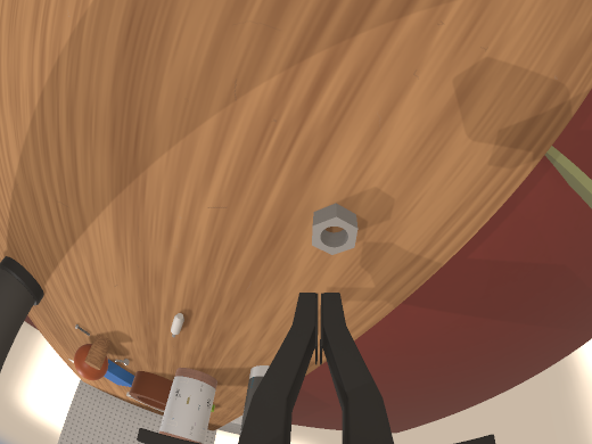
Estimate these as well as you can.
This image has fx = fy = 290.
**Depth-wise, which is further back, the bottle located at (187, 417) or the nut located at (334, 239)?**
bottle

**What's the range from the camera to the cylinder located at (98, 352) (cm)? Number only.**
32.9

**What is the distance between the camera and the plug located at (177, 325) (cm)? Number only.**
26.0

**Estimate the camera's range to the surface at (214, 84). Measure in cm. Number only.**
12.7

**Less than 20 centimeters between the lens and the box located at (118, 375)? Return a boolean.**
false

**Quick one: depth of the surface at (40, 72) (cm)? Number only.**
11.6

